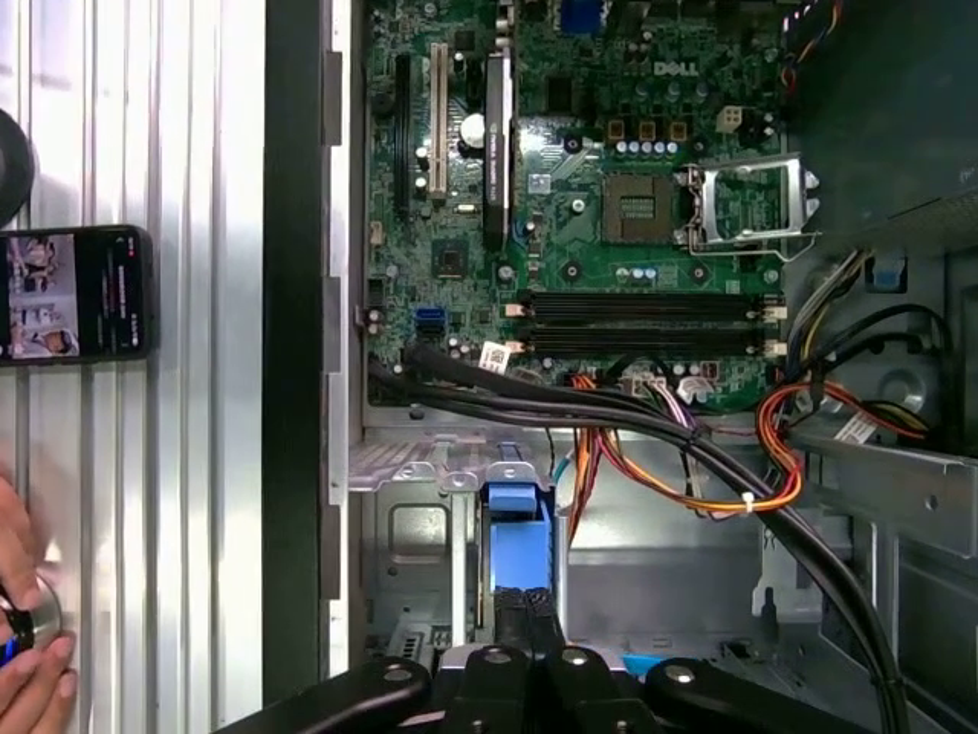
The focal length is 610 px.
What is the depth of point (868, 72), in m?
0.288
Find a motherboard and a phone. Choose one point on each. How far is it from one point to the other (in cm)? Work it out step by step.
Motherboard: at (612, 253), depth ~ 35.5 cm
Phone: at (77, 295), depth ~ 35.4 cm
Offset in the image plane ~ 31.7 cm
Depth offset = 35.5 - 35.4 = 0.1 cm
Straight-line distance = sqrt(offset in the image plane**2 + depth offset**2) = sqrt(31.7**2 + 0.1**2) = 31.7 cm
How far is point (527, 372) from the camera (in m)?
0.349
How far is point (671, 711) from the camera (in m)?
0.103
